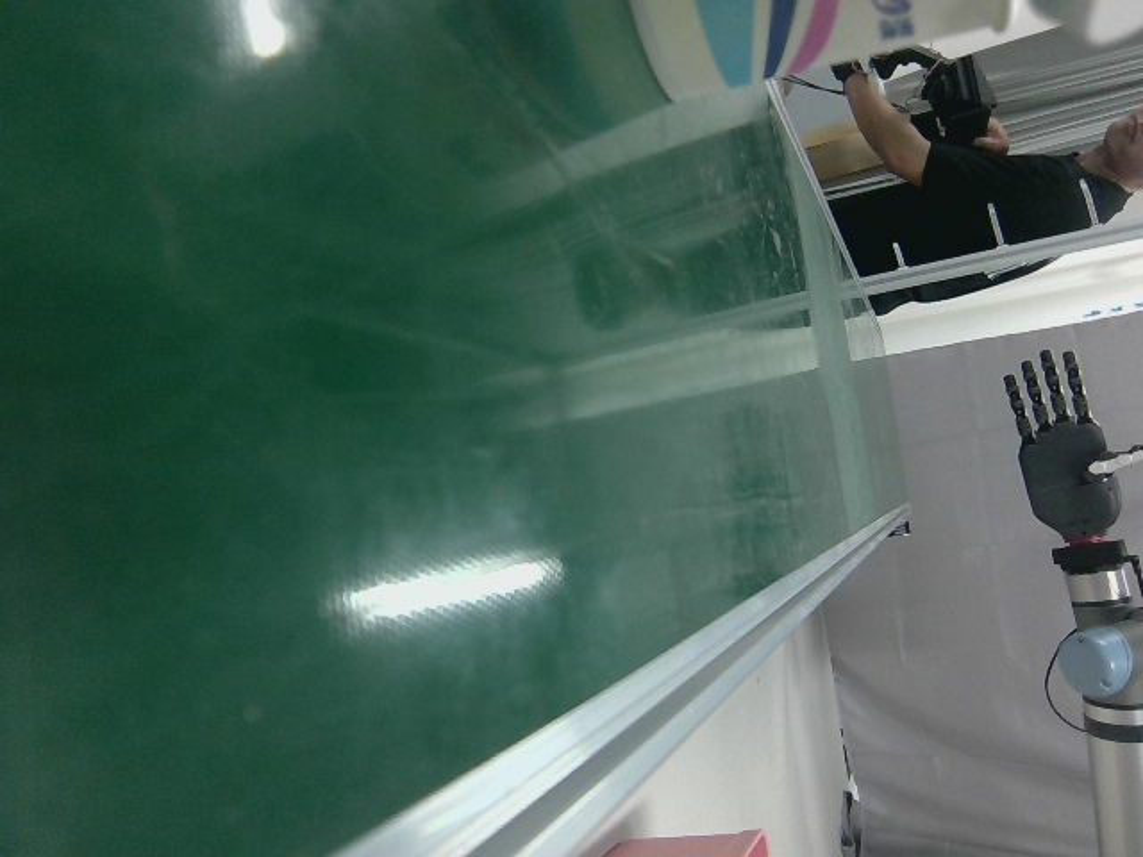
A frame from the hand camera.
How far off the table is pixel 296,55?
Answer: Measured up from the table, pixel 296,55 is at 0.0 inches.
